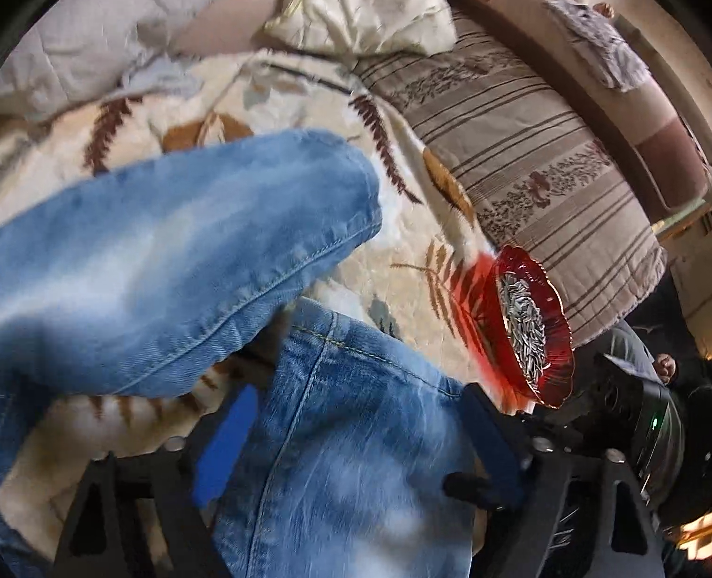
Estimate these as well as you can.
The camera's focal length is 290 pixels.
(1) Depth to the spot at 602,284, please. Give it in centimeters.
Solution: ~32.2 centimeters.
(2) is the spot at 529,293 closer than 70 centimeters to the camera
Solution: Yes.
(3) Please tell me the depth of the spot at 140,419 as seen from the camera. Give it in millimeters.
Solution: ~115 millimeters.
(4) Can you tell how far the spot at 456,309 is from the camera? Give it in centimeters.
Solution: ~28.7 centimeters.
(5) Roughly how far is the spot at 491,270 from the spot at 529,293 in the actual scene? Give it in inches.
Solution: ~5.0 inches.
